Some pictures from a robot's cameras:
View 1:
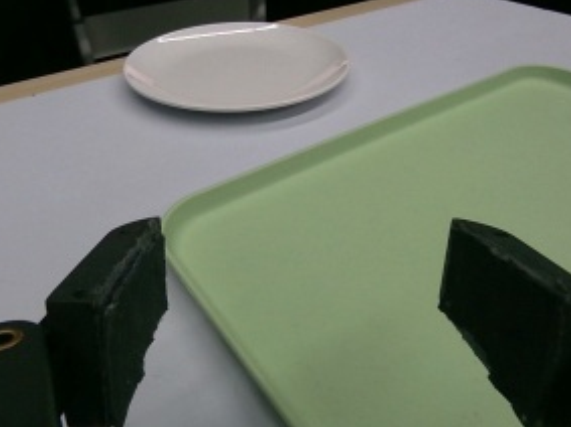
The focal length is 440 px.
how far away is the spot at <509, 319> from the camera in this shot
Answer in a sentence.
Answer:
The spot at <509, 319> lies at roughly 82 millimetres from the camera.
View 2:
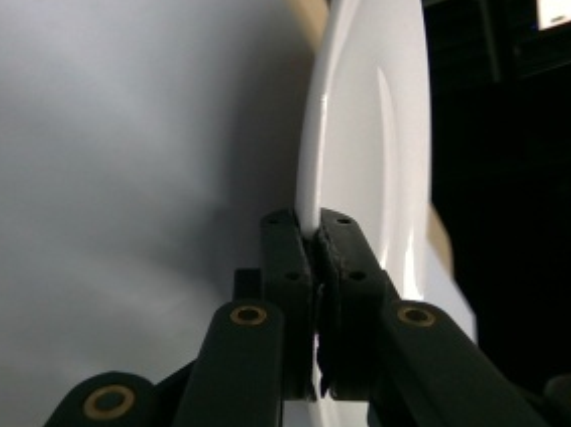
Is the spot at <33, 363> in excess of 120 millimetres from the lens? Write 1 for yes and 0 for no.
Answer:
0
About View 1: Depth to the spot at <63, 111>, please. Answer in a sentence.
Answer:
The spot at <63, 111> sits 352 millimetres from the camera.
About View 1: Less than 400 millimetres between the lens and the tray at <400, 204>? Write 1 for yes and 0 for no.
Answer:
1
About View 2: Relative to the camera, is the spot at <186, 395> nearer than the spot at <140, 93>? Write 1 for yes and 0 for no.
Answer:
1
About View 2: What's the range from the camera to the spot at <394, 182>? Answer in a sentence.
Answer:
The z-distance from the camera to the spot at <394, 182> is 249 millimetres.
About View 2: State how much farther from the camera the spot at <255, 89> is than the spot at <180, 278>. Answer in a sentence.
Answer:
The depth gap between the spot at <180, 278> and the farther spot at <255, 89> is 43 millimetres.
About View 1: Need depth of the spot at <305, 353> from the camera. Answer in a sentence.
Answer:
The estimated depth of the spot at <305, 353> from the camera is 186 millimetres.
